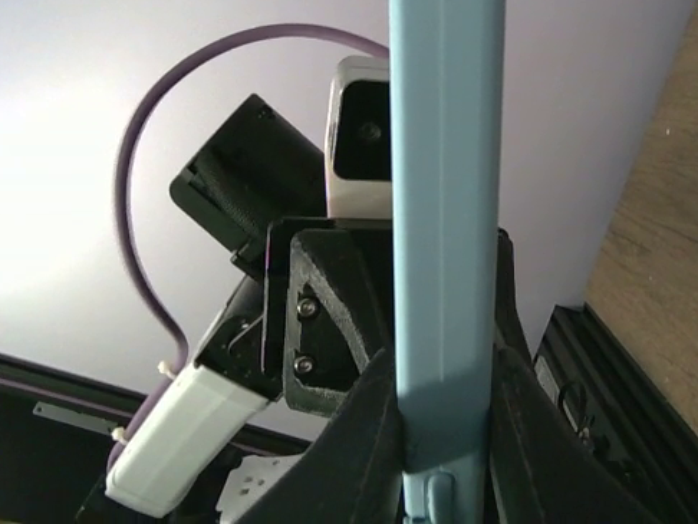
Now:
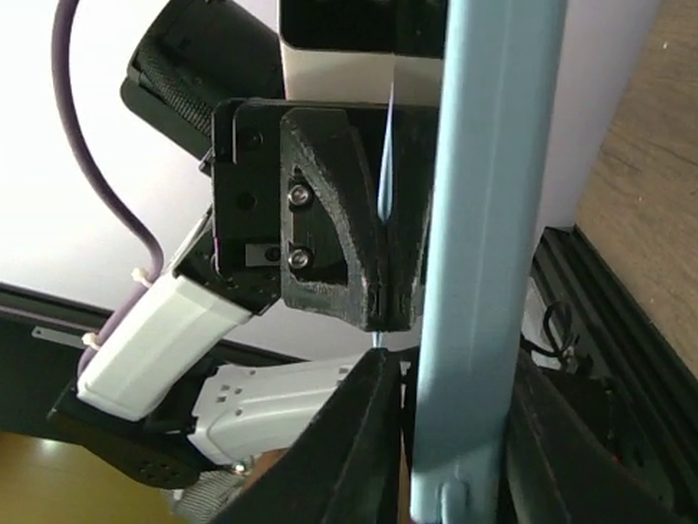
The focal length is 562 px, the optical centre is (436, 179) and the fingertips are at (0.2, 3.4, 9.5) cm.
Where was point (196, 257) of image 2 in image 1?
[215, 347]
